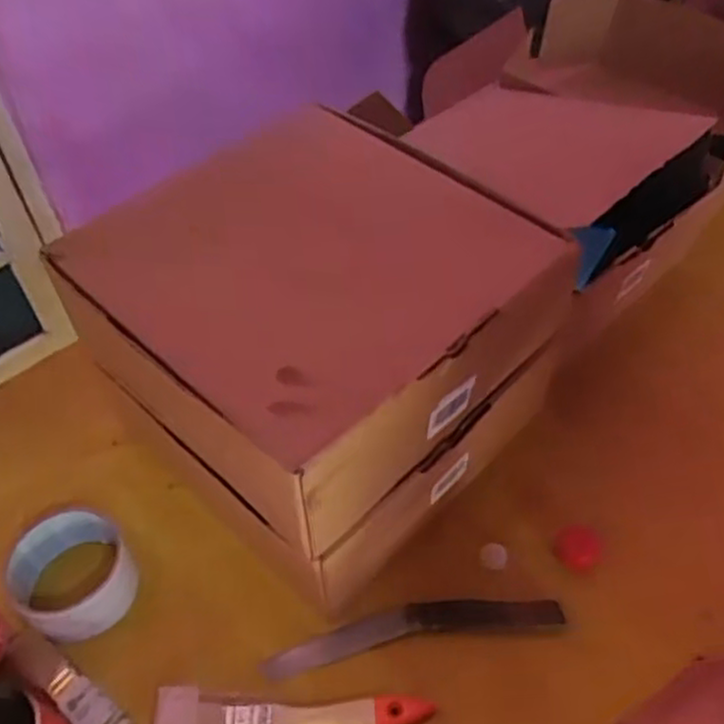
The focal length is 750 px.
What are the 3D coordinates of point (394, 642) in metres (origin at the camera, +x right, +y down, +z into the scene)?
(0.022, 0.192, 0.517)

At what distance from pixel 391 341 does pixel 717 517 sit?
0.300 m

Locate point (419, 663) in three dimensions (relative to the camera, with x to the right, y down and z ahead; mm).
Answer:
(39, 202, 506)

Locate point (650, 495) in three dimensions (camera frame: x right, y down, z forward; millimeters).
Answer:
(224, 104, 586)

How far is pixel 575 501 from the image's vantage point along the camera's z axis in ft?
1.922

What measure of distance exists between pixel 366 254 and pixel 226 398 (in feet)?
0.513

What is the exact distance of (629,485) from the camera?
59.2cm

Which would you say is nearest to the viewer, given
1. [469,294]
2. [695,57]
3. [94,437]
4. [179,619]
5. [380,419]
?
[380,419]

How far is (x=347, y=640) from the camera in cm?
52.3

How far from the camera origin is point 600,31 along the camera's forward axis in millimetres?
916

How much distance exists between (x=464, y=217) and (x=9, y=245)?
3.380 feet

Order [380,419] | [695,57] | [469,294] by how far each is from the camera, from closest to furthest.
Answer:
[380,419] < [469,294] < [695,57]

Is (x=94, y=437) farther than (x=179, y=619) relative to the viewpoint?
Yes

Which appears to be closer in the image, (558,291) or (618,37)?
(558,291)

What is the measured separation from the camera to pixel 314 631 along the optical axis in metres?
0.530

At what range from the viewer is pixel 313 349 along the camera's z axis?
45.8cm

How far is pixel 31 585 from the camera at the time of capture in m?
0.563

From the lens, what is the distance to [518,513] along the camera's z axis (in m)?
0.577

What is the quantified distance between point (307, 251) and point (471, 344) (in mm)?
142

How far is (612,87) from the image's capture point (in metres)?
0.941

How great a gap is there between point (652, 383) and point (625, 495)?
0.115m

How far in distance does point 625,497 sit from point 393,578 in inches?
7.60

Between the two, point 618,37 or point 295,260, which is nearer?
point 295,260
